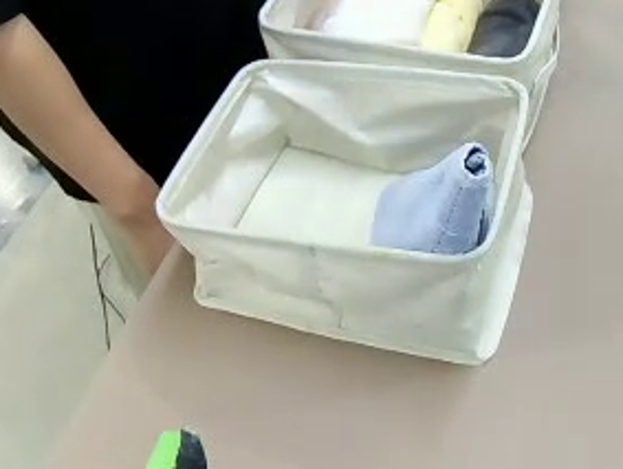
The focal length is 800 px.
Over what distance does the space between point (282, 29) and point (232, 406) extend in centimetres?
36.7

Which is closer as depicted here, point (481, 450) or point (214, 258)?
point (481, 450)

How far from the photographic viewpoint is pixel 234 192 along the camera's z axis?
786 millimetres

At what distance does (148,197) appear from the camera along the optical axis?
866mm

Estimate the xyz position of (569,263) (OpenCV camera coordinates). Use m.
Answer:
(0.236, 0.027, 0.706)

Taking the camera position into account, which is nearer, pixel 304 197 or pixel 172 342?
pixel 172 342

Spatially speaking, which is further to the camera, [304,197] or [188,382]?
[304,197]

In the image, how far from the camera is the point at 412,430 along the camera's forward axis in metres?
0.62

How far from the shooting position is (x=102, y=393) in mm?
683

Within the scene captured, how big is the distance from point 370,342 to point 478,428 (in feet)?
0.39

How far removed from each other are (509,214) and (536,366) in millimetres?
132

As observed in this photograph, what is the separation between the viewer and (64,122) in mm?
760

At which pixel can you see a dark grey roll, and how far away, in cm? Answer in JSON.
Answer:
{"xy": [503, 25], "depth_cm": 83.1}

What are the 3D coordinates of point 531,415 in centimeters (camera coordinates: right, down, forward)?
(17.5, 14.6, 61.5)

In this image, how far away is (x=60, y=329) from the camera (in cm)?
188.3

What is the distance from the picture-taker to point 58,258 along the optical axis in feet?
6.69

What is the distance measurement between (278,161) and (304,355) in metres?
0.23

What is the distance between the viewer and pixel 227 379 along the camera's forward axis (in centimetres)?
67.7
